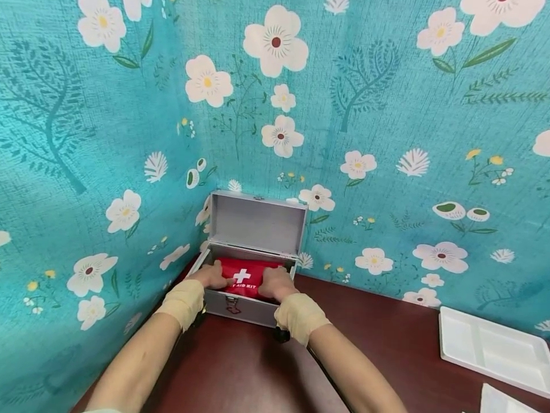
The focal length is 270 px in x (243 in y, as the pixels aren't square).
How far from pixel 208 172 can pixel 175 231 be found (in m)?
0.177

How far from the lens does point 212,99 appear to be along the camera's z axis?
0.555m

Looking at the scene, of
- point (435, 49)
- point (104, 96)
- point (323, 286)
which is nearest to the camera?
point (104, 96)

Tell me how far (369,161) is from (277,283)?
331mm

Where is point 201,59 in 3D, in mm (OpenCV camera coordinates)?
(-133, -295, 496)

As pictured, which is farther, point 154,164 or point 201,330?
point 201,330

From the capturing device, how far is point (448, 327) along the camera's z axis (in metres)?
0.661

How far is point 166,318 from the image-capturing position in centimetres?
44.7

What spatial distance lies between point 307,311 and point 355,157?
1.122 ft

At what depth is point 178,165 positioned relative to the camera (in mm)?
543

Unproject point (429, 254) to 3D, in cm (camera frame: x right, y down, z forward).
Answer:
(37.3, 12.8, 63.8)

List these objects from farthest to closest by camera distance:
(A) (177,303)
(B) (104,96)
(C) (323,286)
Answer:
(C) (323,286)
(A) (177,303)
(B) (104,96)

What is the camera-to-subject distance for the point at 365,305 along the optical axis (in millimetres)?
830

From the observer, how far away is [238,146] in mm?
630

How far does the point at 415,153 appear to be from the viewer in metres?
0.503

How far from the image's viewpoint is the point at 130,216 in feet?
1.408

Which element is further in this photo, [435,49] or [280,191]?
[280,191]

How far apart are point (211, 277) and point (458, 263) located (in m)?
0.562

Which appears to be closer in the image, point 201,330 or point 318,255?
point 201,330

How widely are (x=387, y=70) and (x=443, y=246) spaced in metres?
0.439

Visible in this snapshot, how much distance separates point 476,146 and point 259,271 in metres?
0.550

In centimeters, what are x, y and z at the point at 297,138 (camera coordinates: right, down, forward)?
(4.8, -15.7, 56.4)

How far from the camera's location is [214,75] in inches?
20.41
